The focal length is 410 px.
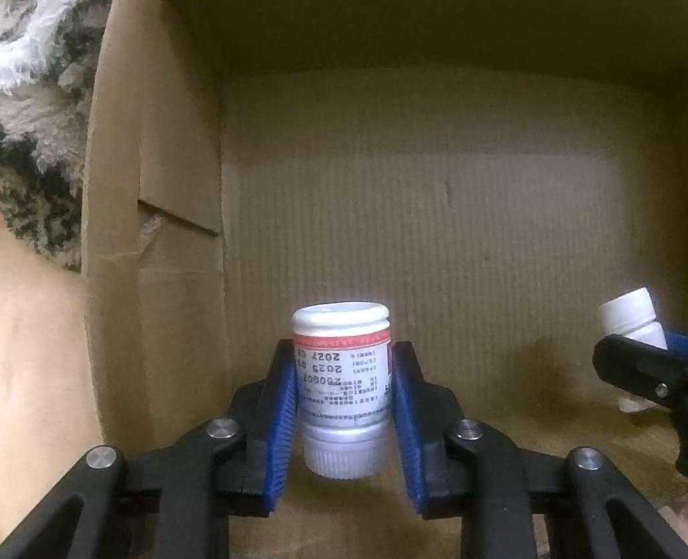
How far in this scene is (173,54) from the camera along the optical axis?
0.391 feet

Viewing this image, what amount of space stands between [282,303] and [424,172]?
0.292ft

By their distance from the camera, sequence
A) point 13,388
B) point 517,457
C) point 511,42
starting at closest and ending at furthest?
point 517,457
point 511,42
point 13,388

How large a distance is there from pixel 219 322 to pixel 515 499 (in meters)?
0.14

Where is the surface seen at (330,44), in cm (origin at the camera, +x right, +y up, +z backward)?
(-0.6, 10.3, -15.8)

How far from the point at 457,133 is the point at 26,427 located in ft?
0.95

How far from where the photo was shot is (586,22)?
129 mm

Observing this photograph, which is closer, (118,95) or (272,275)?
(118,95)

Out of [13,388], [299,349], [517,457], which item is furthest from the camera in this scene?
[13,388]

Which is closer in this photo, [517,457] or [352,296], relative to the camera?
[517,457]

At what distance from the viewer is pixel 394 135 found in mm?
183

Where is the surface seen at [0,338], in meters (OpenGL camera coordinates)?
(-0.221, -0.044, -0.191)

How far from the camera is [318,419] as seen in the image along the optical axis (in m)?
0.10

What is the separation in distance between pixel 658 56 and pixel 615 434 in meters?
0.20

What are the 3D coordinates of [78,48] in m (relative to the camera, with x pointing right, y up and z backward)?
(-0.122, 0.102, -0.134)

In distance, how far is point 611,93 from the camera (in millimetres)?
183

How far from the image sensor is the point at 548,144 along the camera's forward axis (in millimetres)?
183

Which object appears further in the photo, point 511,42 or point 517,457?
point 511,42

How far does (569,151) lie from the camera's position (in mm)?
183

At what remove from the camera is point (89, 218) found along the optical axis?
0.259 ft

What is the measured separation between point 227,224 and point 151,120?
78 millimetres

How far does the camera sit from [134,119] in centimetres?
9.8

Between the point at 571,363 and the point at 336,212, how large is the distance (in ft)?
0.46
